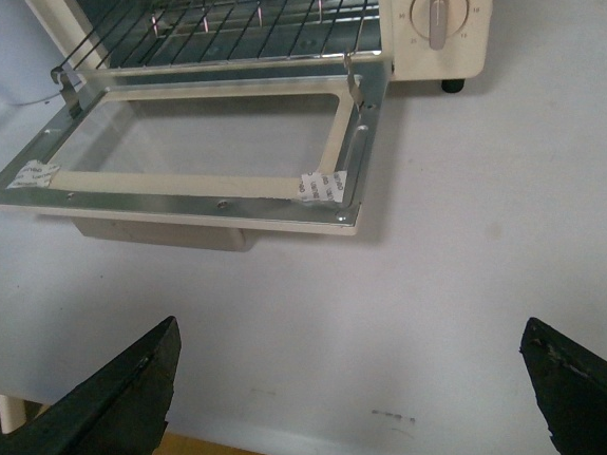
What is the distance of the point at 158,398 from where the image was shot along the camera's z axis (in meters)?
0.09

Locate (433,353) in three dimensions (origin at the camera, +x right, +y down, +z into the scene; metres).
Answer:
(0.067, 0.065, 0.216)

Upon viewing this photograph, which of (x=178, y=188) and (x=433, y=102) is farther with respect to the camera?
(x=433, y=102)

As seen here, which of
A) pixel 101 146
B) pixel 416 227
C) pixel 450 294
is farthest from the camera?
pixel 101 146

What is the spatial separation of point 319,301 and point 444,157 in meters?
0.14

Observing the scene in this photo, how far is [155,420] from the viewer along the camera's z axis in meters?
0.09

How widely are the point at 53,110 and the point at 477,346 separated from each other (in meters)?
0.48

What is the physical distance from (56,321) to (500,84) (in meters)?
0.38

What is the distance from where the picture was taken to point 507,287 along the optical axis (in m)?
0.23

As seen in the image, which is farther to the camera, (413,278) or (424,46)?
(424,46)

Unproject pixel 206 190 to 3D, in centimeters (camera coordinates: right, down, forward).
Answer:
(-6.1, -2.3, 26.7)

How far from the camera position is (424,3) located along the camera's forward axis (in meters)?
0.27

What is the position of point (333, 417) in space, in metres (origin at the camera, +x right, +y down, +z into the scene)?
(0.015, 0.094, 0.206)

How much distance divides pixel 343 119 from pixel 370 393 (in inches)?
6.80

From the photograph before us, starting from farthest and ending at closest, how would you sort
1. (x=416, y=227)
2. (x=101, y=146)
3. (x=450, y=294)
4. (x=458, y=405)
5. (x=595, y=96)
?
1. (x=101, y=146)
2. (x=595, y=96)
3. (x=416, y=227)
4. (x=450, y=294)
5. (x=458, y=405)

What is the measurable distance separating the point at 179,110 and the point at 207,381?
26.9cm

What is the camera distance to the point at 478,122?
31.6cm

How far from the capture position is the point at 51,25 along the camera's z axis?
0.36 m

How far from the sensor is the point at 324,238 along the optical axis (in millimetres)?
276

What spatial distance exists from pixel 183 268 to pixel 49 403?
10.9 cm

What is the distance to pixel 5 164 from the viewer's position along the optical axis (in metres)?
0.41

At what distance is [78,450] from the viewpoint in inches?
2.48

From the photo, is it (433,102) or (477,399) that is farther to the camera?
(433,102)
